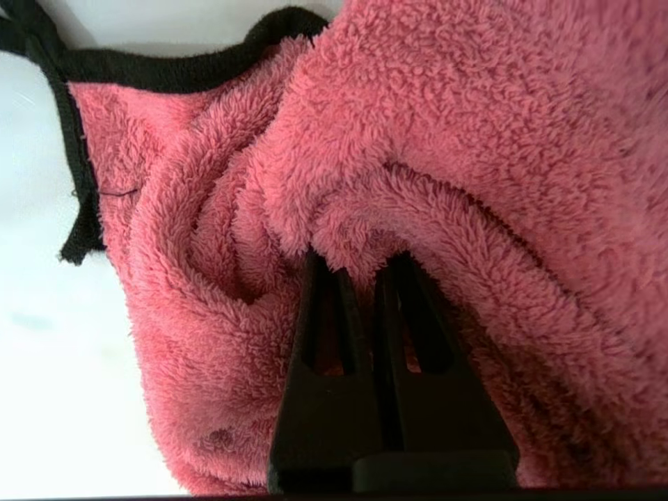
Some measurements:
Need to know if the point at column 90, row 161 is further from the camera than the point at column 445, row 404.
yes
What's the depth to the point at column 128, row 186? (in centimeters)
13.7
what depth is the point at column 107, row 175 at
(in centimeters)
13.7
If you stretched a string from the point at column 67, row 66 straight to the point at column 119, row 166, how long would it be? (in centimeters)
3.3
Depth of the point at column 67, row 66 from the viewer? (in centimeters)
13.2
Camera-to-point at column 119, row 166 range? (in centimeters)
13.6
I want to know how far the point at column 118, row 141 is from the camera. (in centimeters)
13.4
